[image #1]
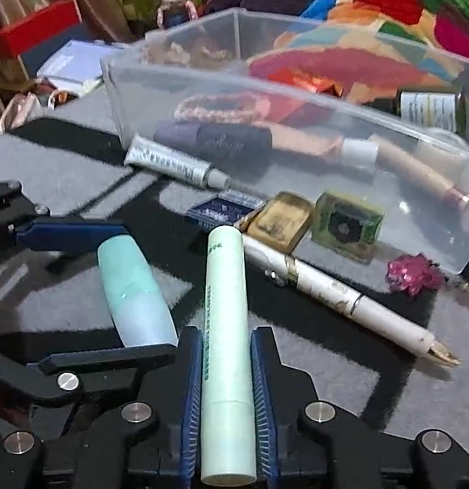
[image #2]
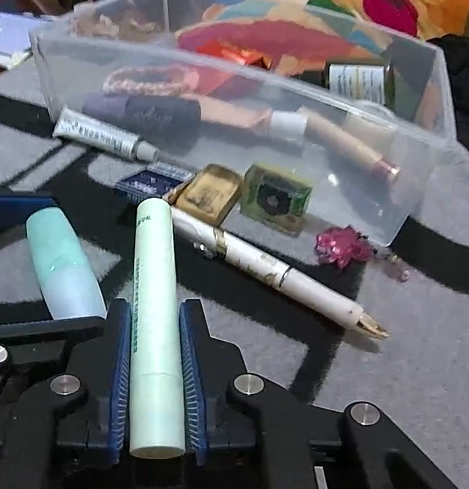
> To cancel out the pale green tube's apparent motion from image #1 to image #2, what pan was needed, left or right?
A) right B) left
B)
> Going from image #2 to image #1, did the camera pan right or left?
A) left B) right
A)
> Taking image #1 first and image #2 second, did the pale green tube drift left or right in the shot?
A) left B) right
A)
